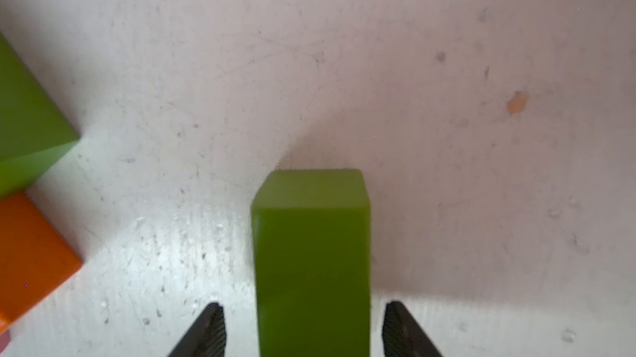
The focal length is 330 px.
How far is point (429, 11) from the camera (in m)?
0.096
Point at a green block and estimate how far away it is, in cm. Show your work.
Location: (311, 213)
Endpoints: (257, 298), (370, 297)
Span in pixels = √((370 - 257)² + (298 - 297)²) = 113 px
Real span ≈ 2.9 cm
Distance from the camera = focal length × real span / span in pixels = 330 × 2.9 / 113 = 8.5 cm
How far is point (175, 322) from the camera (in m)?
0.120
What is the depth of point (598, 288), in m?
0.107
